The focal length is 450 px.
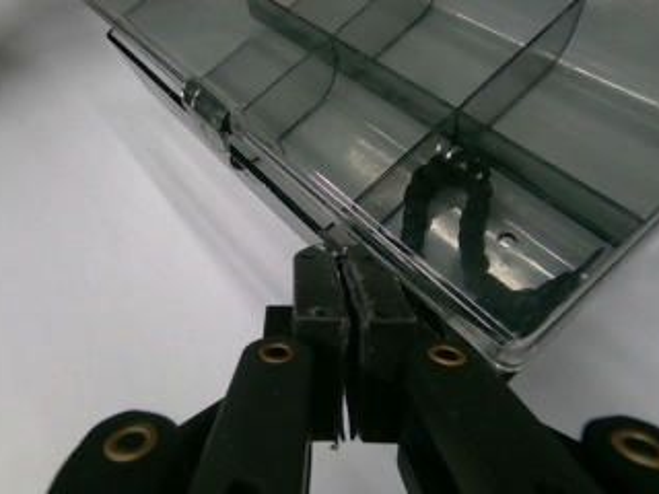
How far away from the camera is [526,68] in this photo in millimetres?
159

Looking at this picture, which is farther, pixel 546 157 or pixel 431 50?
pixel 431 50

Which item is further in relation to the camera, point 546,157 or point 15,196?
point 15,196

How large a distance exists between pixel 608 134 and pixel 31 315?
0.227 metres

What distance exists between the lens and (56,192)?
0.203 meters

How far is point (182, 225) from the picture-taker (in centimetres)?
17.9

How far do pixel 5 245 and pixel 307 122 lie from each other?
0.152m

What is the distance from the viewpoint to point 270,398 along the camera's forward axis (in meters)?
0.060

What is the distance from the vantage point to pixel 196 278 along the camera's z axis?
0.548 feet

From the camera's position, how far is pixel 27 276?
0.185m

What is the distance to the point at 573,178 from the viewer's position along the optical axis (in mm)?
152

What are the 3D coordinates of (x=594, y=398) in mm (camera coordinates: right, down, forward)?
(71, 41, 127)

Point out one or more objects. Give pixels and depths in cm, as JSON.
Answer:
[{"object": "box", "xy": [513, 124], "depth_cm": 16.5}]

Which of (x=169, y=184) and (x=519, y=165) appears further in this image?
(x=169, y=184)

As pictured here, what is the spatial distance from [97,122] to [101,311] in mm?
105

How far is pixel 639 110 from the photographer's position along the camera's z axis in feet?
0.518

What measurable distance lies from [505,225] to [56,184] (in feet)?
0.650

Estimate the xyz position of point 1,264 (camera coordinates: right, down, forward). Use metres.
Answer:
(-0.151, 0.008, 0.191)
